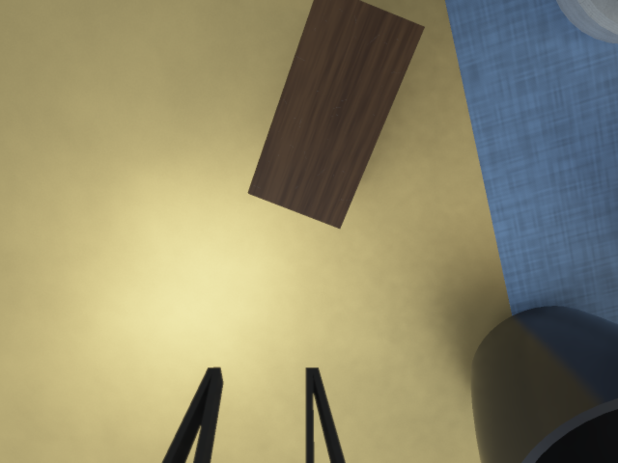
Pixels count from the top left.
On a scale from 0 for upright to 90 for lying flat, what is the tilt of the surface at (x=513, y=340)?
12°.

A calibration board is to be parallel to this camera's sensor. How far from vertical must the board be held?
73°.

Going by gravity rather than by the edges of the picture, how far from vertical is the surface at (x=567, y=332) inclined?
10°.

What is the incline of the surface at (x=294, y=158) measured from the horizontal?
0°.

